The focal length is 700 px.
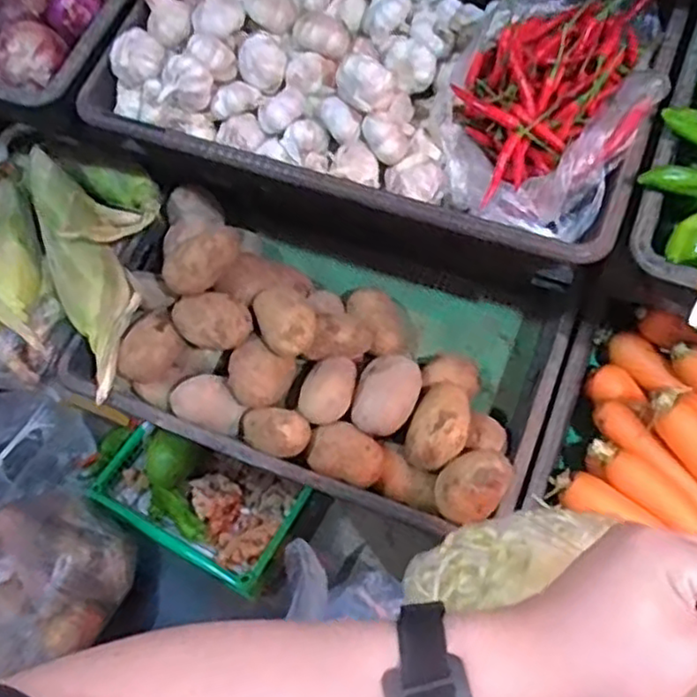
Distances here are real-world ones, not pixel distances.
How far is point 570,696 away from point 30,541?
1.219 m

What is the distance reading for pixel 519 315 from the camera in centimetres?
92.4

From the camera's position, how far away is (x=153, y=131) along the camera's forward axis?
2.442 ft

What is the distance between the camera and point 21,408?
136.6 cm

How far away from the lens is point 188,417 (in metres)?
0.845

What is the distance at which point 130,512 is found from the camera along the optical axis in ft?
4.530

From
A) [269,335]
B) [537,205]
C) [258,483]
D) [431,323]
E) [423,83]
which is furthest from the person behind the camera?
[258,483]

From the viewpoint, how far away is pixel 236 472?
1444 mm

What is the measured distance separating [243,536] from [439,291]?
678 millimetres

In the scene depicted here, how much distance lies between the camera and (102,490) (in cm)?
144.4

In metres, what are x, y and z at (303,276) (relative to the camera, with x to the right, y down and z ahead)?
(-0.062, -0.100, 0.968)

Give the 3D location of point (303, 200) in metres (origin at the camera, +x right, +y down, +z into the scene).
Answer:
(-0.068, -0.222, 1.045)

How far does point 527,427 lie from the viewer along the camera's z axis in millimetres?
796

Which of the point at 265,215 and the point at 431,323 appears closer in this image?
the point at 431,323

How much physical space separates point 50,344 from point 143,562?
603mm

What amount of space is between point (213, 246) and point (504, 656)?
619 mm

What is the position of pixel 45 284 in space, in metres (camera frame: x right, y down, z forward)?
(-0.381, -0.080, 0.875)

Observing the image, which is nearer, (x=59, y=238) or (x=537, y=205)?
(x=537, y=205)

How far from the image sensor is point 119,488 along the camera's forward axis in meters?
1.433

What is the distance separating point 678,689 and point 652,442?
51.0 cm

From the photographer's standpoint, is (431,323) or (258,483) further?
(258,483)

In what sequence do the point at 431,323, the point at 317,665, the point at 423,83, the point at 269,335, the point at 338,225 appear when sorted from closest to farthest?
the point at 317,665, the point at 423,83, the point at 269,335, the point at 431,323, the point at 338,225

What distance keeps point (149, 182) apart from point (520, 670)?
77.0cm
